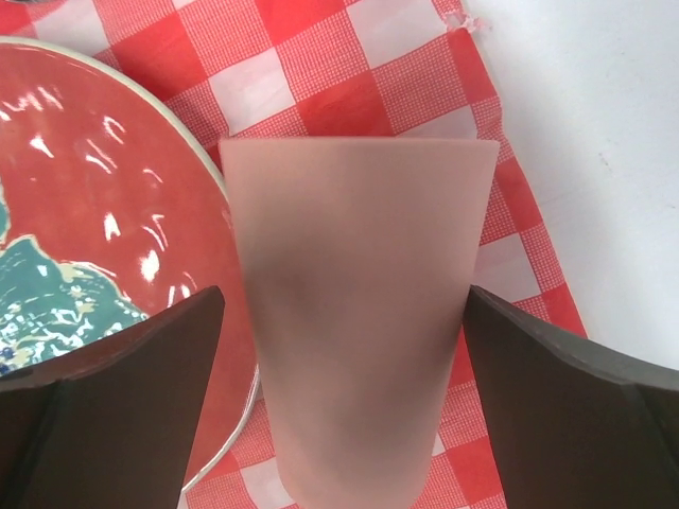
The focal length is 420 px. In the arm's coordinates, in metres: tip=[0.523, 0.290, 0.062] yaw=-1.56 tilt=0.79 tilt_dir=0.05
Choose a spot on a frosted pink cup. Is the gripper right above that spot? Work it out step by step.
Frosted pink cup: at (357, 230)
Going straight down, the gripper lands at: (337, 308)
Gap right in the picture ≈ 0.008 m
Gap up in the picture ≈ 0.029 m
Picture right, in the arm's axes = (cos(yaw), sin(yaw)) = (cos(-1.56), sin(-1.56)) = (0.011, -1.000)
Picture up, in the arm's axes = (-sin(yaw), cos(yaw)) = (1.000, 0.011)
Move = gap right × picture right + gap up × picture up = 0.008 × (0.011, -1.000) + 0.029 × (1.000, 0.011) = (0.029, -0.008) m
Target = tip + move = (0.523, 0.290) + (0.029, -0.008) = (0.552, 0.282) m
Distance to move = √(0.029² + (-0.008)²) = 0.030 m
Lined up (within 0.02 m)? 0.030 ≥ 0.02, so no
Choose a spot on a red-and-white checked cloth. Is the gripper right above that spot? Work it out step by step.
Red-and-white checked cloth: at (244, 68)
Going straight down, the gripper lands at: (337, 308)
Gap right in the picture ≈ -0.040 m
Gap up in the picture ≈ 0.095 m
Picture right, in the arm's axes = (cos(yaw), sin(yaw)) = (cos(-1.56), sin(-1.56)) = (0.011, -1.000)
Picture up, in the arm's axes = (-sin(yaw), cos(yaw)) = (1.000, 0.011)
Move = gap right × picture right + gap up × picture up = -0.040 × (0.011, -1.000) + 0.095 × (1.000, 0.011) = (0.095, 0.041) m
Target = tip + move = (0.523, 0.290) + (0.095, 0.041) = (0.618, 0.331) m
Distance to move = √(0.095² + 0.041²) = 0.103 m
Lined up (within 0.02 m)? 0.103 ≥ 0.02, so no
